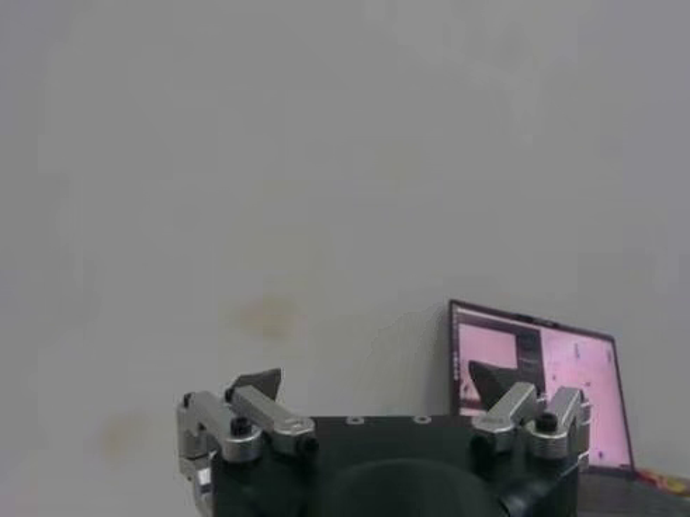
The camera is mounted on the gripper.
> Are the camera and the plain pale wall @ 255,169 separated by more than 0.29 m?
Yep
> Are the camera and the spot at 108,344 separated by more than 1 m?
Nope
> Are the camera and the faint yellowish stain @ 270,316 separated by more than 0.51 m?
Yep
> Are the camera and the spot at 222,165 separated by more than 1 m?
Nope
